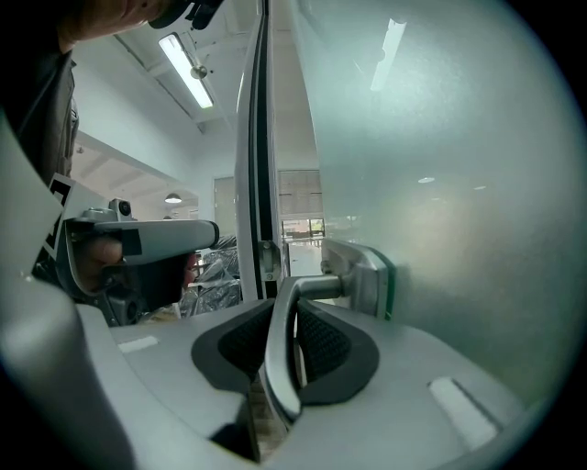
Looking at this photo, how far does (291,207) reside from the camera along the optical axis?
3150mm

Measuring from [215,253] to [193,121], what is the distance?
10.300 feet

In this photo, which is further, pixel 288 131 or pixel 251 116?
pixel 288 131

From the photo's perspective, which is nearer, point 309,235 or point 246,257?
point 246,257

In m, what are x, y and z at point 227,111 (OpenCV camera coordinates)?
(-1.327, -2.552, 2.188)

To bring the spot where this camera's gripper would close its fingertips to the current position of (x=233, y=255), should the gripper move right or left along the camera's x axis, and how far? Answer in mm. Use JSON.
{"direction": "left", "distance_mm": 599}

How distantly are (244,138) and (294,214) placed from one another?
9.702 ft

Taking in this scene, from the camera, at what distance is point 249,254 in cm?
23.7

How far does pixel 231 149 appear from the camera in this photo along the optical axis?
275.0 cm

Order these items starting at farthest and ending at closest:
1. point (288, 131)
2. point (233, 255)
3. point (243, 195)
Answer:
point (288, 131)
point (233, 255)
point (243, 195)

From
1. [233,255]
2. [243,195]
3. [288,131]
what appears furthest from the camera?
[288,131]

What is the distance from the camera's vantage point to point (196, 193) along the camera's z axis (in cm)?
278.6

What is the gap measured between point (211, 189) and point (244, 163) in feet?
10.59

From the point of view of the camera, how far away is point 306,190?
312.3cm

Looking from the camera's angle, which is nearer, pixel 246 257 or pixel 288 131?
pixel 246 257

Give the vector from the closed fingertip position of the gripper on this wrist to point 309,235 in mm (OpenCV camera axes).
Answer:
(456, -11, 3163)

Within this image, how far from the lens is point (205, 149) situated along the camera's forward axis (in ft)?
8.70

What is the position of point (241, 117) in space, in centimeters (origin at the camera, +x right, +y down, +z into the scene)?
(-10.1, -24.1, 22.8)

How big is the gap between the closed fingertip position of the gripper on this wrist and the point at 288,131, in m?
3.58

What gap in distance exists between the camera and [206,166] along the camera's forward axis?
8.969 feet

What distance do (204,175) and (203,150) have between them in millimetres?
643

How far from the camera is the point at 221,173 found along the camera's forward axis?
2807 millimetres

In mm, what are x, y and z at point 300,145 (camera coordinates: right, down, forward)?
(226, -2042, 2896)

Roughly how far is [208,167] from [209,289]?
296.0 cm

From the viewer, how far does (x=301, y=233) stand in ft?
10.58

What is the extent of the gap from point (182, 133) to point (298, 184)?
2.73 meters
